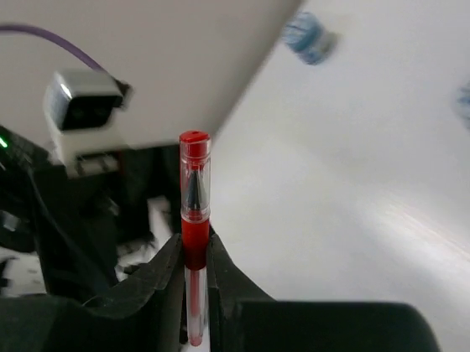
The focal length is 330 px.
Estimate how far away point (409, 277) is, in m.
0.383
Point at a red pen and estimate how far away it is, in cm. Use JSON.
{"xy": [195, 142], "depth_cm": 10.9}
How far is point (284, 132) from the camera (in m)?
0.629
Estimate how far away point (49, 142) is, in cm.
71.8
